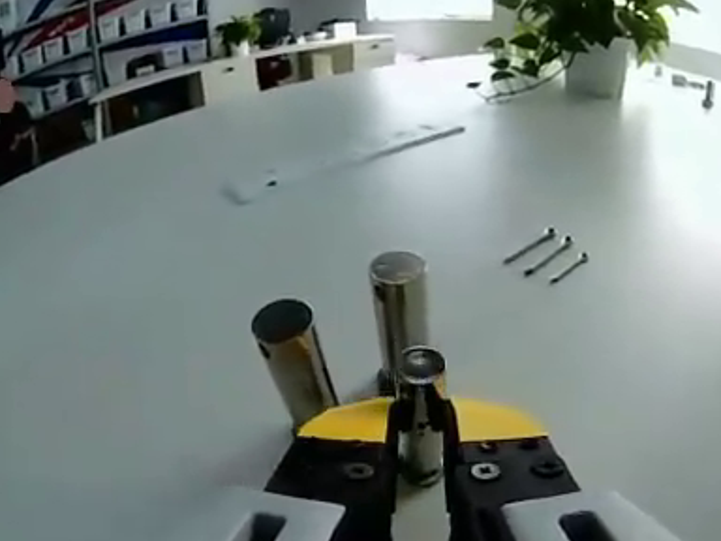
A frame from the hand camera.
- Depth reading at the small metal pin seen at (419,384)?
(1) 158 millimeters
(2) 104 millimeters
(3) 68 millimeters
- (2) 104 millimeters
- How much is the distance from the spot at (613,401) to the spot at (421,380)?
(1) 107 millimeters
(2) 50 millimeters
- (1) 107 millimeters
- Is the spot at (365,278) nearer to the point the photo was taken from than the spot at (145,57)?
(1) No
(2) Yes
- (2) Yes
- Estimate how far from the lens the spot at (421,380) is.
(1) 48 millimeters
(2) 104 millimeters
- (2) 104 millimeters
- Depth to the spot at (613,401), please.
(1) 145 millimeters
(2) 76 millimeters
- (1) 145 millimeters
- how far away is the spot at (560,168) from the camera in this shot
(1) 703 millimeters
(2) 90 millimeters
(3) 178 millimeters
(4) 354 millimeters
- (4) 354 millimeters
